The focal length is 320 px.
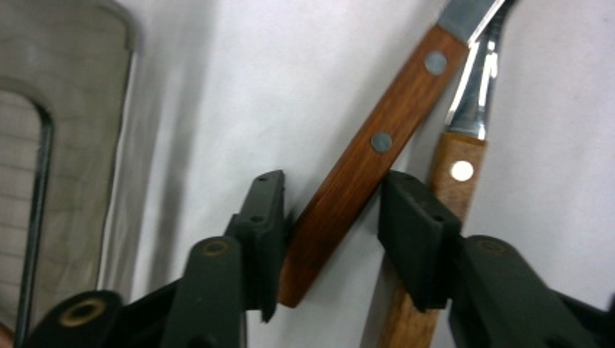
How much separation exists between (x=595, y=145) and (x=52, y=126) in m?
0.16

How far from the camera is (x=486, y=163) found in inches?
4.17

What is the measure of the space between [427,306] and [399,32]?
0.08 metres

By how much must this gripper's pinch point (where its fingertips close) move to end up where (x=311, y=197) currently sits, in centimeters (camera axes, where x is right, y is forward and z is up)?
(-0.8, -0.5, -0.1)

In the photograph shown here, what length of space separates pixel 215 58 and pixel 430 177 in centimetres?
8.1

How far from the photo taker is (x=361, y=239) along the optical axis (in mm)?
110

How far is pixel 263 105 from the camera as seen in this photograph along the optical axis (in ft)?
0.35

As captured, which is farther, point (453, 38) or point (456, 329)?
point (453, 38)

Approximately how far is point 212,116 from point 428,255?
0.08m

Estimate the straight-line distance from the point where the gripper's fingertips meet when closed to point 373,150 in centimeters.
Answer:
2.6

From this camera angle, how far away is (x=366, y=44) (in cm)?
10.4

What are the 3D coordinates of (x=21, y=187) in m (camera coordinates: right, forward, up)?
(-0.099, 0.108, -0.005)

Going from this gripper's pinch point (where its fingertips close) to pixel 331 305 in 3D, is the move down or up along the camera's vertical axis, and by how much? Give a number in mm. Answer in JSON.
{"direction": "down", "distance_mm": 39}

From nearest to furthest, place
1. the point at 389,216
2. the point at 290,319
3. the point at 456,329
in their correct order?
1. the point at 456,329
2. the point at 389,216
3. the point at 290,319

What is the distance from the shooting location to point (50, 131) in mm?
76

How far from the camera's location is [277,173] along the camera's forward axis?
0.10 meters

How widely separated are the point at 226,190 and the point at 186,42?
52 millimetres

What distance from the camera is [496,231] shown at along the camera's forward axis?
108mm

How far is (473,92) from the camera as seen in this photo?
10.3 cm

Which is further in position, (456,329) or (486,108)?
(486,108)

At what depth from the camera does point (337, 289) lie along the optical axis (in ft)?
0.36

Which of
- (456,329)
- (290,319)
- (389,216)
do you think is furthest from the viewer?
(290,319)

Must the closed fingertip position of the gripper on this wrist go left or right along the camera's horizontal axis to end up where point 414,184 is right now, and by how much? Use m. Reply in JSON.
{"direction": "right", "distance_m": 0.020}

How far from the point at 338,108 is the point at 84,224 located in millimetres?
88

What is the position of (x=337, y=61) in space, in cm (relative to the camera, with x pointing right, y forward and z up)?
(1.0, 10.5, 3.7)

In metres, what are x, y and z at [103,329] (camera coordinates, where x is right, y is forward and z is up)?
(-0.033, 0.050, -0.025)

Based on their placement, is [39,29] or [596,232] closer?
[39,29]
